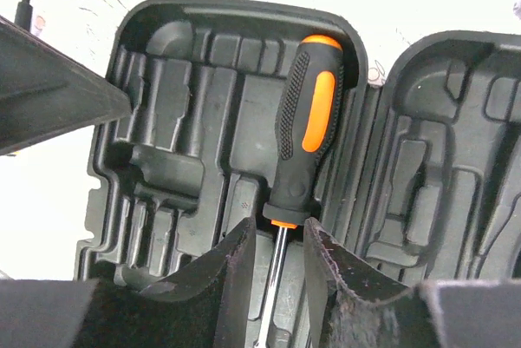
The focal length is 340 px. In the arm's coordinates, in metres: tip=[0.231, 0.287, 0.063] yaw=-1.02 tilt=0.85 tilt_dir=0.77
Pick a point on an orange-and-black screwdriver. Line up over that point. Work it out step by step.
Orange-and-black screwdriver: at (310, 99)
Where the gripper would land: (290, 218)
Error right in the picture ≈ 0.011 m
Error up in the picture ≈ 0.058 m
Picture right, in the arm's axes = (cos(yaw), sin(yaw)) = (cos(-1.02), sin(-1.02)) = (0.523, -0.852)
Picture up, in the arm's axes = (-sin(yaw), cos(yaw)) = (0.852, 0.523)
Move = error right · picture right + error up · picture up = 0.011 · (0.523, -0.852) + 0.058 · (0.852, 0.523) = (0.055, 0.021) m
Goal = tip + move = (0.231, 0.287) + (0.055, 0.021) = (0.286, 0.308) m
Length of the move = √(0.055² + 0.021²) = 0.059 m
Lined up to begin with (within 0.02 m)? 0.059 ≥ 0.02, so no
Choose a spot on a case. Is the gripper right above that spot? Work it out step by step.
Case: at (434, 184)
Where the gripper would land: (290, 218)
Error right in the picture ≈ 0.070 m
Error up in the picture ≈ 0.017 m
Picture right, in the arm's axes = (cos(yaw), sin(yaw)) = (cos(-1.02), sin(-1.02)) = (0.523, -0.852)
Picture up, in the arm's axes = (-sin(yaw), cos(yaw)) = (0.852, 0.523)
Move = error right · picture right + error up · picture up = 0.070 · (0.523, -0.852) + 0.017 · (0.852, 0.523) = (0.051, -0.051) m
Goal = tip + move = (0.231, 0.287) + (0.051, -0.051) = (0.282, 0.236) m
Length of the move = √(0.051² + (-0.051)²) = 0.072 m
Lined up (within 0.02 m)? 0.072 ≥ 0.02, so no
